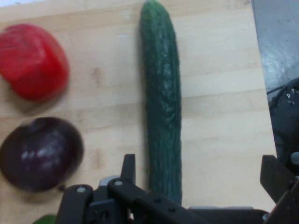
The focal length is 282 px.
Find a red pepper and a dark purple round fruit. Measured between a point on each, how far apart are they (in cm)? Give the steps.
Red pepper: pixel (32, 60), depth ≈ 27.2 cm
Dark purple round fruit: pixel (42, 154), depth ≈ 25.5 cm
Difference in the image plane ≈ 8.9 cm
Depth difference = 27.2 - 25.5 = 1.7 cm
Straight-line distance = √(difference in the image plane² + depth difference²) = √(8.9² + 1.7²) = 9.1 cm
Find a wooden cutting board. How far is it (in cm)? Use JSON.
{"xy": [219, 117], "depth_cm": 31.8}
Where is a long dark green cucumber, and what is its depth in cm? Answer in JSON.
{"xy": [162, 93], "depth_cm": 28.8}
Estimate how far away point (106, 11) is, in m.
0.340
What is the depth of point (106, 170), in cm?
32.0
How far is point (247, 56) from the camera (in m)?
0.324
